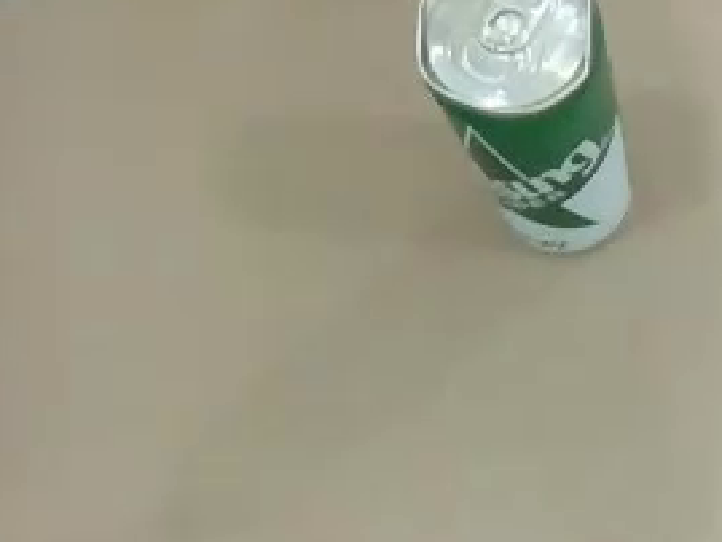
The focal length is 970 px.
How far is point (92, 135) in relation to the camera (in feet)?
1.515

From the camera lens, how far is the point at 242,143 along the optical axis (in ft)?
1.421

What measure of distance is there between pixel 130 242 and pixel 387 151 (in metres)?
0.127

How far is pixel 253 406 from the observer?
0.399 metres

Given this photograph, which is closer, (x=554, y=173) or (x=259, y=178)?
(x=554, y=173)

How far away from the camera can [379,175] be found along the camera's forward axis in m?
0.408

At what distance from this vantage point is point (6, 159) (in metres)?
0.477

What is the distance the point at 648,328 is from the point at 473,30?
0.149 metres

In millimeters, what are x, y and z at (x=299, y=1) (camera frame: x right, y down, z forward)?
(-28, -127, 445)

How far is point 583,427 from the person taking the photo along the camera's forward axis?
35.5cm

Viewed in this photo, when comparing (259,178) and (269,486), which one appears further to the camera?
(259,178)

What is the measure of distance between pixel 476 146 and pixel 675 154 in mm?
123

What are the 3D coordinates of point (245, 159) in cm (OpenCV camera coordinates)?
(-5.1, -5.0, 43.0)

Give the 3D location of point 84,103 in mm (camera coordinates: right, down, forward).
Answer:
(-138, -85, 469)

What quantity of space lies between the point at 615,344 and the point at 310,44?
194mm

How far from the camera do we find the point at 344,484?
0.378m

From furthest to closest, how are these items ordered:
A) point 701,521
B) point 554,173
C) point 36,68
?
1. point 36,68
2. point 701,521
3. point 554,173

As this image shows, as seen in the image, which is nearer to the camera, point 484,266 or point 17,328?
point 484,266

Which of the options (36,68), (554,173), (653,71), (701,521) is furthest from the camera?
(36,68)

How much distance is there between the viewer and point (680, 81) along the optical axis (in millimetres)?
378

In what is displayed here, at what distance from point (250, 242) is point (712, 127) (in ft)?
0.655

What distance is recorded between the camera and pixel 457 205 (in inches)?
15.50

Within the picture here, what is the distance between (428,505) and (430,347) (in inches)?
2.45
